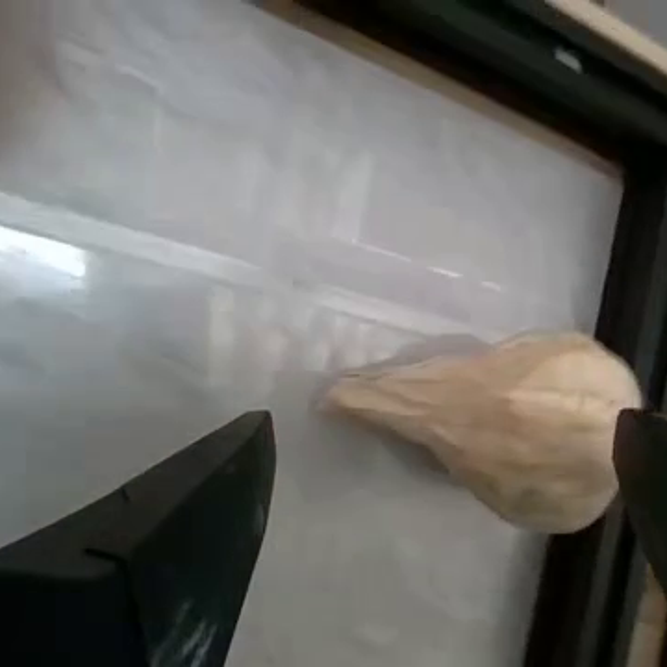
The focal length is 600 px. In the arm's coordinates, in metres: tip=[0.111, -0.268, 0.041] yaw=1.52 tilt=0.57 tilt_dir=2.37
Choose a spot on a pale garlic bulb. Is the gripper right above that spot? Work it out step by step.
Pale garlic bulb: at (521, 430)
Where the gripper would land: (420, 437)
Gap right in the image ~ 0.015 m
Gap up in the image ~ 0.002 m
Image right, in the arm's axes = (cos(yaw), sin(yaw)) = (cos(1.52), sin(1.52)) = (0.051, 0.999)
Image up, in the arm's axes = (-sin(yaw), cos(yaw)) = (-0.999, 0.051)
Move = gap right * image right + gap up * image up = 0.015 * (0.051, 0.999) + 0.002 * (-0.999, 0.051) = (-0.001, 0.015) m
Goal = tip + move = (0.111, -0.268) + (-0.001, 0.015) = (0.110, -0.253) m
Distance to move = sqrt((-0.001)**2 + 0.015**2) = 0.015 m
Lined up (within 0.02 m)? 0.015 < 0.02, so yes
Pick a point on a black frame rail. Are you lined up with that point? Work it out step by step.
Black frame rail: at (660, 278)
Where the gripper would land: (420, 437)
Gap right in the image ~ 0.077 m
Gap up in the image ~ 0.039 m
Image right, in the arm's axes = (cos(yaw), sin(yaw)) = (cos(1.52), sin(1.52)) = (0.051, 0.999)
Image up, in the arm's axes = (-sin(yaw), cos(yaw)) = (-0.999, 0.051)
Move = gap right * image right + gap up * image up = 0.077 * (0.051, 0.999) + 0.039 * (-0.999, 0.051) = (-0.035, 0.079) m
Goal = tip + move = (0.111, -0.268) + (-0.035, 0.079) = (0.076, -0.189) m
Distance to move = sqrt((-0.035)**2 + 0.079**2) = 0.086 m
Lined up (within 0.02 m)? 0.086 >= 0.02, so no
